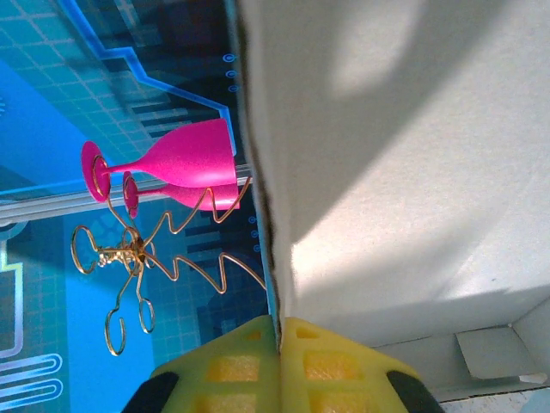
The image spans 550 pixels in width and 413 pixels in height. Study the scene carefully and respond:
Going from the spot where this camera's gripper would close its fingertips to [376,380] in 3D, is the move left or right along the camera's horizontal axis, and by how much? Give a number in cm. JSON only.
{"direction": "right", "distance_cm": 1.7}

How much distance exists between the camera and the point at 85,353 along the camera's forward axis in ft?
2.514

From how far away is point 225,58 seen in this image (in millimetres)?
476

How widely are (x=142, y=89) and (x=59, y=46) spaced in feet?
0.393

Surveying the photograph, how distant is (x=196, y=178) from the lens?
0.410 m

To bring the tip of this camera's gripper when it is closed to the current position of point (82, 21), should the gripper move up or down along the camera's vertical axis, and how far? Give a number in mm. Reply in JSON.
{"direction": "up", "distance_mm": 251}

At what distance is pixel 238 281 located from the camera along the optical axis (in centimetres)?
82.2

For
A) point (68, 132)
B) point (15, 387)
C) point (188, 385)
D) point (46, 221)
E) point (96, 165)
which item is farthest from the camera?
point (46, 221)

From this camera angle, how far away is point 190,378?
6.2cm

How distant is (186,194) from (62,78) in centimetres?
23.0

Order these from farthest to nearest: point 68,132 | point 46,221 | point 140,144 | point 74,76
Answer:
point 46,221, point 140,144, point 68,132, point 74,76

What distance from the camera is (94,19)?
38.2cm

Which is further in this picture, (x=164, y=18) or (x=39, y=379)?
(x=39, y=379)

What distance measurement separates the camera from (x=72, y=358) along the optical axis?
0.762m

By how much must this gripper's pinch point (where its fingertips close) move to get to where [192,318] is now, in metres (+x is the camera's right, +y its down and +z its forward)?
(-0.199, 0.223, 0.703)

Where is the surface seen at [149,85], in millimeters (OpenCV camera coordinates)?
(-191, -188, 506)

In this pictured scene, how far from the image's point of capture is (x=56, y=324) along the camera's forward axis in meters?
0.779

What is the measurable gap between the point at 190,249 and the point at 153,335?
0.708 ft

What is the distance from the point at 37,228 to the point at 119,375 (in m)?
0.416

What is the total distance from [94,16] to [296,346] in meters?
0.449

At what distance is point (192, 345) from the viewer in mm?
781

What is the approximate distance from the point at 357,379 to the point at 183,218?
832 millimetres

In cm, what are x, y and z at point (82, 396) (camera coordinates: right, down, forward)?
(-43.4, 41.6, 74.4)

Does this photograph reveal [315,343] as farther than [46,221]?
No

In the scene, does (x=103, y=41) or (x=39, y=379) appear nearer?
(x=103, y=41)

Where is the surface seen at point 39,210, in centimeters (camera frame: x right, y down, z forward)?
(-58.1, 0.1, 81.9)

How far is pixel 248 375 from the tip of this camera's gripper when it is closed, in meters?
0.027
